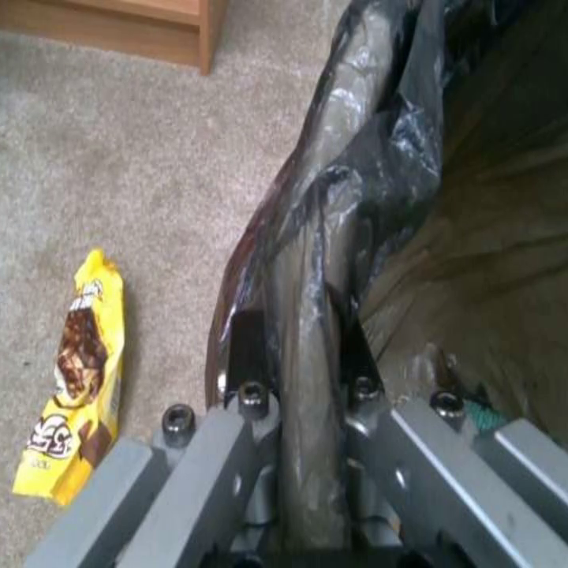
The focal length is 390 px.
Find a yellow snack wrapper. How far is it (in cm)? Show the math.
Location: (80, 379)
Edges: (54, 370), (120, 390)
Size in the image = √((120 - 54)² + (390 - 370)²) = 69 px
True size ≈ 5.6 cm
Depth = focal length · true size / size in the image = 390 · 5.6 / 69 = 31.7 cm
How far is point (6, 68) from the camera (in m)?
0.569
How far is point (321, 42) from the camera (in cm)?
67.4
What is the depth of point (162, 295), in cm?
42.7
